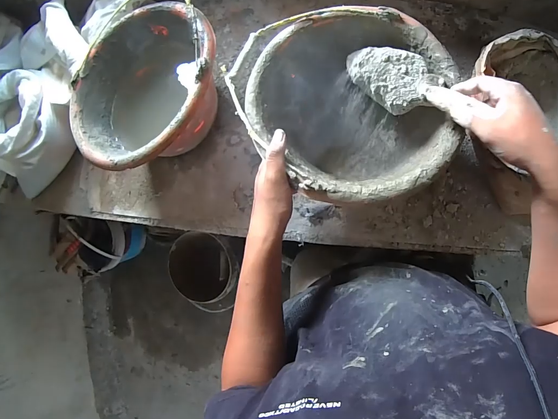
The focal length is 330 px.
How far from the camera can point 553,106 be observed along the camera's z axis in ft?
1.433

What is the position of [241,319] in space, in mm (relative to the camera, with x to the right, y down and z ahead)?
(-54, 144, 426)

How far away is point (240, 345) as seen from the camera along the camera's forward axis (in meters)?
0.417

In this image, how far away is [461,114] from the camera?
0.309m

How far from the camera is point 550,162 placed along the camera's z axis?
230 mm

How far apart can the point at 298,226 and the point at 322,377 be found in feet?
1.167

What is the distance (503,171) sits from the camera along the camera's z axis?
451 mm

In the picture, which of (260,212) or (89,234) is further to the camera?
(89,234)

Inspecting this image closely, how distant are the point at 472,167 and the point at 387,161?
16.8 centimetres

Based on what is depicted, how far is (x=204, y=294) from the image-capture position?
53.25 inches

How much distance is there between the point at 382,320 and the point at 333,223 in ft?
0.859

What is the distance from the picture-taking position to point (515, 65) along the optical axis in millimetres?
421

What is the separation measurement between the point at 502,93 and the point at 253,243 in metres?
0.342

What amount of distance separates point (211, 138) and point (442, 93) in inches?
17.57

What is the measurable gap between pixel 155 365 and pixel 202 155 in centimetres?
134.5

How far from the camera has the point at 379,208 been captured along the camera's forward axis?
22.38 inches

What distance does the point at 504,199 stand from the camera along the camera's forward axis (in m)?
0.484

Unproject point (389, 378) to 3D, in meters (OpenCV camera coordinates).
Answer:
(0.089, 0.147, 0.248)

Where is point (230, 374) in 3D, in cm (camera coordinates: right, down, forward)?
(-7.6, 22.3, 41.4)
